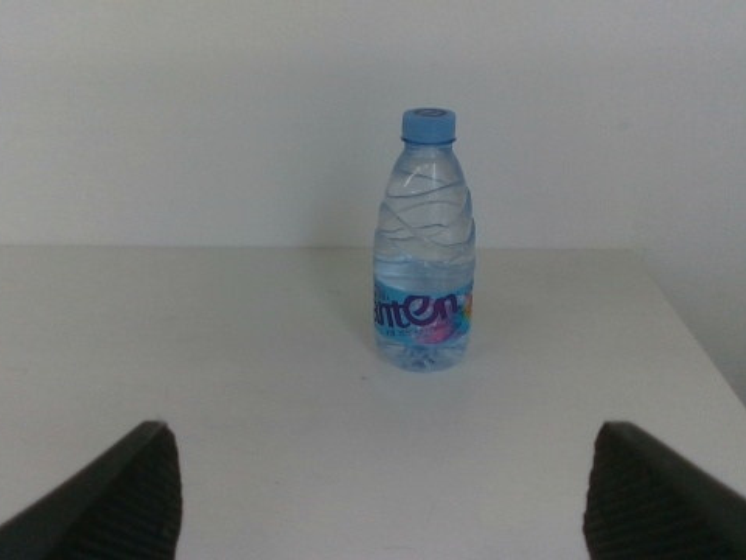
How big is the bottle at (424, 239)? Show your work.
Actual size ≈ 16.5 cm
Opposite edges: (424, 109), (424, 371)
Size in the image = 371 − 109 = 262 px
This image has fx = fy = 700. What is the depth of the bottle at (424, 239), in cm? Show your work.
Distance from the camera = focal length × actual size ÷ size in the image = 700 × 16.5 ÷ 262 = 44.1 cm
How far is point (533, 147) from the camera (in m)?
0.601
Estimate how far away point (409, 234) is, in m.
0.426
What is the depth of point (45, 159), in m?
0.626
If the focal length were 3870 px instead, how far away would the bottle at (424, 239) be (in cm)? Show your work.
Distance from the camera = focal length × actual size ÷ size in the image = 3870 × 16.5 ÷ 262 = 243.7 cm
